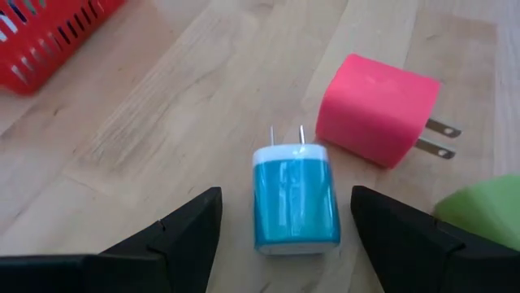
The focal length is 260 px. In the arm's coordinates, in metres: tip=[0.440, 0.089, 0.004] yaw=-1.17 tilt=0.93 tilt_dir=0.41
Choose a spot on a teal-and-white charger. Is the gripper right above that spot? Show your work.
Teal-and-white charger: at (296, 200)
Where the gripper would land: (286, 195)
Offset right in the picture ≈ 0.002 m
Offset up in the picture ≈ -0.012 m
Picture right, in the arm's axes = (cos(yaw), sin(yaw)) = (cos(-1.17), sin(-1.17)) = (0.390, -0.921)
Picture up, in the arm's axes = (-sin(yaw), cos(yaw)) = (0.921, 0.390)
Move = offset right × picture right + offset up × picture up = 0.002 × (0.390, -0.921) + (-0.012) × (0.921, 0.390) = (-0.010, -0.007) m
Goal = tip + move = (0.440, 0.089) + (-0.010, -0.007) = (0.430, 0.082) m
Length of the move = √((-0.010)² + (-0.007)²) = 0.012 m
Lined up (within 0.02 m)? 0.012 < 0.02, so yes
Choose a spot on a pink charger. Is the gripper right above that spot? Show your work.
Pink charger: at (376, 109)
Where the gripper would land: (286, 195)
Offset right in the picture ≈ 0.034 m
Offset up in the picture ≈ 0.024 m
Picture right, in the arm's axes = (cos(yaw), sin(yaw)) = (cos(-1.17), sin(-1.17)) = (0.390, -0.921)
Picture up, in the arm's axes = (-sin(yaw), cos(yaw)) = (0.921, 0.390)
Move = offset right × picture right + offset up × picture up = 0.034 × (0.390, -0.921) + 0.024 × (0.921, 0.390) = (0.035, -0.022) m
Goal = tip + move = (0.440, 0.089) + (0.035, -0.022) = (0.475, 0.067) m
Length of the move = √(0.035² + (-0.022)²) = 0.041 m
Lined up (within 0.02 m)? 0.041 ≥ 0.02, so no
